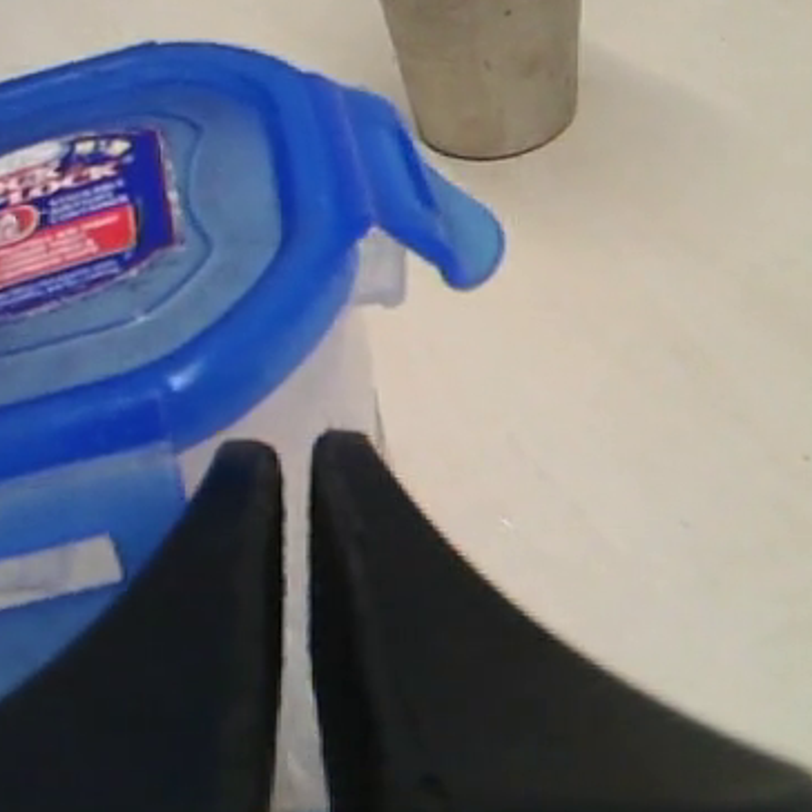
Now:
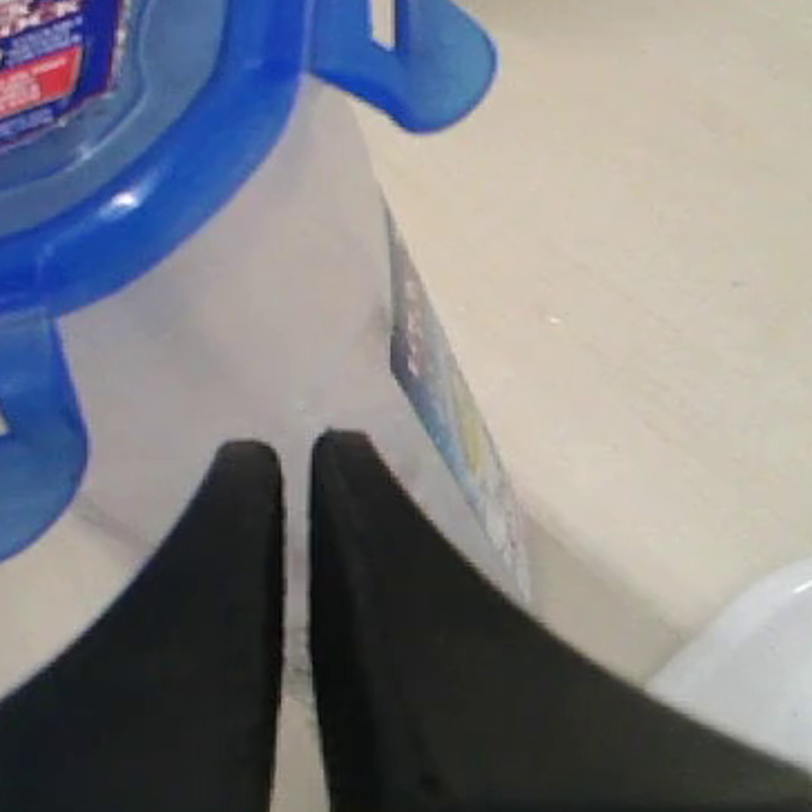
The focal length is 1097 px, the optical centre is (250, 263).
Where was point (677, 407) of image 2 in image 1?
[609, 636]
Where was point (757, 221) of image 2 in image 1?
[713, 464]
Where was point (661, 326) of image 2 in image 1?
[606, 550]
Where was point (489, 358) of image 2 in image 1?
hidden
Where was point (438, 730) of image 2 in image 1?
on the gripper
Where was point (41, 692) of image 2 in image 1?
on the gripper
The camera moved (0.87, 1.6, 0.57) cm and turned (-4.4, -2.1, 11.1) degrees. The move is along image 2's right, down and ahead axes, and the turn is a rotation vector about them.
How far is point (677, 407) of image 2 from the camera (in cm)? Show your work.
Match in image 1: (609, 636)
Lens distortion: small
With the camera's turn undone = (609, 636) rotated by (4.4, 2.1, -11.1) degrees = (703, 470)
Parallax in y = 470 - 407 = 63 px
Pixels from centre = 470 - 263 = 207 px
Depth = (focal length * move down - pixels from centre * move ahead) / parallax = (1097 * 1.6 - 207 * 0.57) / 63 = (1755.2 - 117.99) / 63 = 1637.21 / 63 = 26.0 cm
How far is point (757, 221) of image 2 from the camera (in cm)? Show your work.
Match in image 1: (713, 464)
Lens distortion: small
With the camera's turn undone = (713, 464) rotated by (4.4, 2.1, -11.1) degrees = (779, 284)
Parallax in y = 284 - 221 = 63 px
Pixels from centre = 284 - 263 = 21 px
Depth = (focal length * move down - pixels from centre * move ahead) / parallax = (1097 * 1.6 - 21 * 0.57) / 63 = (1755.2 - 11.97) / 63 = 1743.23 / 63 = 27.7 cm
